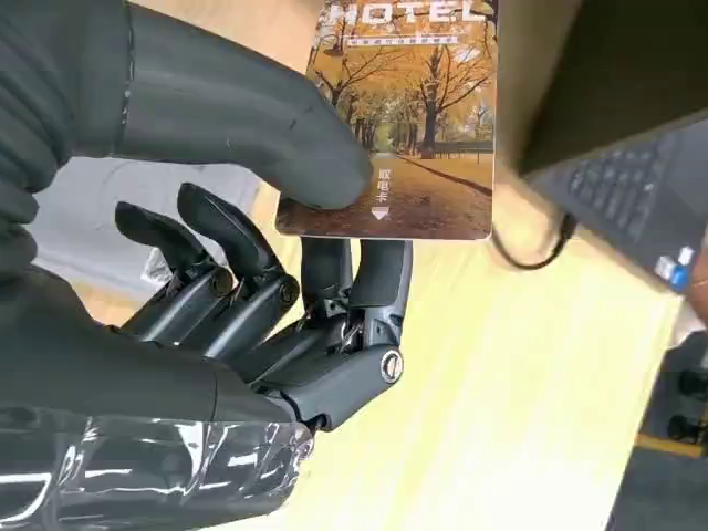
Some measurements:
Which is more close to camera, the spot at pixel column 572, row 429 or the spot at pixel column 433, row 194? spot at pixel column 433, row 194
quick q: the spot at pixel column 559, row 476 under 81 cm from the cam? yes
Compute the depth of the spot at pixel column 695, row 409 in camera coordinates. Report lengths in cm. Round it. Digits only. 196
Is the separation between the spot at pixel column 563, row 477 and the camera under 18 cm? no
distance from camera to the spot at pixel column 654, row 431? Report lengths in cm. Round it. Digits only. 189
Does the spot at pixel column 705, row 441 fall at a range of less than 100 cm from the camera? no
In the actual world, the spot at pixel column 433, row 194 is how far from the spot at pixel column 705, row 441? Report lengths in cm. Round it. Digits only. 238
